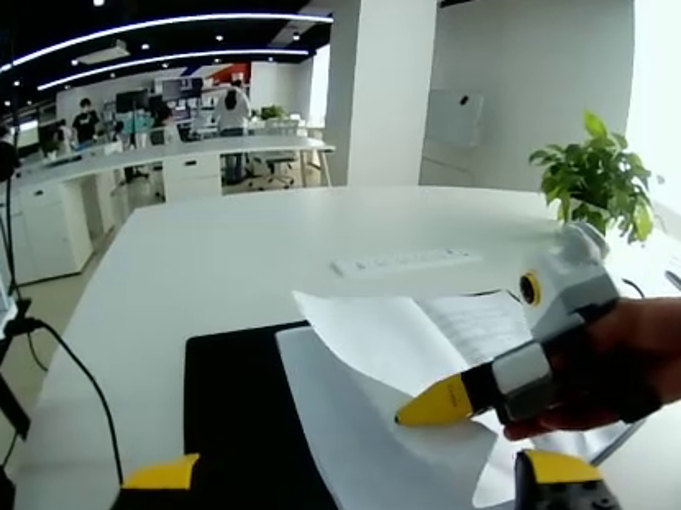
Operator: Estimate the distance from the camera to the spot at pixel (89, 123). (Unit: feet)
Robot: approx. 13.2 ft
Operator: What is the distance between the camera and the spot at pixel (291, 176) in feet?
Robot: approx. 14.1 ft
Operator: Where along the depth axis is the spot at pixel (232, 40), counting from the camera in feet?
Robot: approx. 18.4 ft
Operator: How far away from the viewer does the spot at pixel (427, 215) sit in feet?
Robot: approx. 3.0 ft
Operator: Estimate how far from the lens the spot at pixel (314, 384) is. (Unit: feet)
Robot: approx. 1.1 ft
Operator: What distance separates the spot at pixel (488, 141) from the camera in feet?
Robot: approx. 9.7 ft
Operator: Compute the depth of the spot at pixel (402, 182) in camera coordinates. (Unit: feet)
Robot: approx. 10.4 ft
